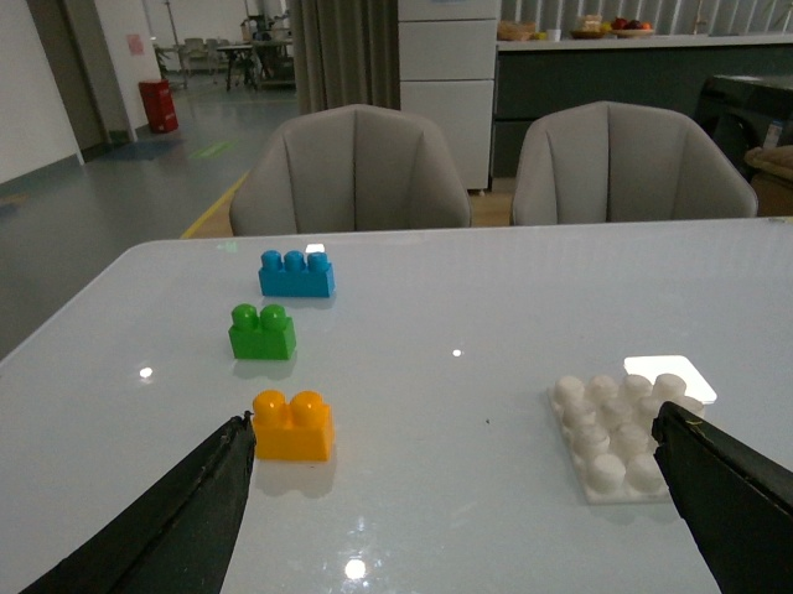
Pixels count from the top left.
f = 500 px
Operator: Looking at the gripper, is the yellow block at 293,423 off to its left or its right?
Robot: Left, that's it.
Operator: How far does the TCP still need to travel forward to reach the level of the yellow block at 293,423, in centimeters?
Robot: About 22.7cm.
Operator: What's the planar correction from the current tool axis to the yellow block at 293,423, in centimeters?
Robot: Shift 9.4cm to the left and 22.1cm down.
